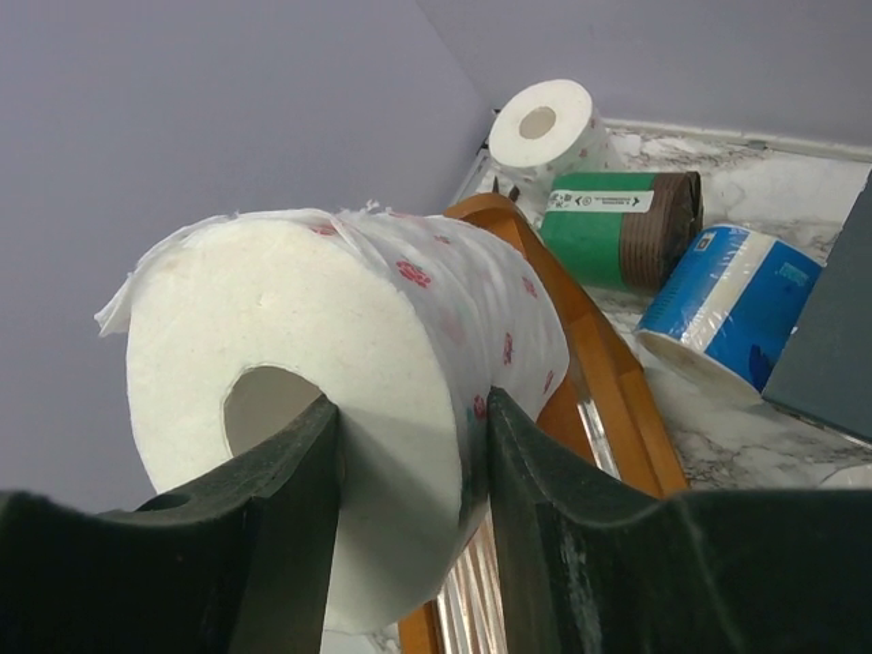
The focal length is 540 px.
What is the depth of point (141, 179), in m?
0.49
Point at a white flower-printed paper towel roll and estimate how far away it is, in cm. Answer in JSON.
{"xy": [549, 132], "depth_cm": 52.2}
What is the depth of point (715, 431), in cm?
45.2
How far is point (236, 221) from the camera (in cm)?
12.9
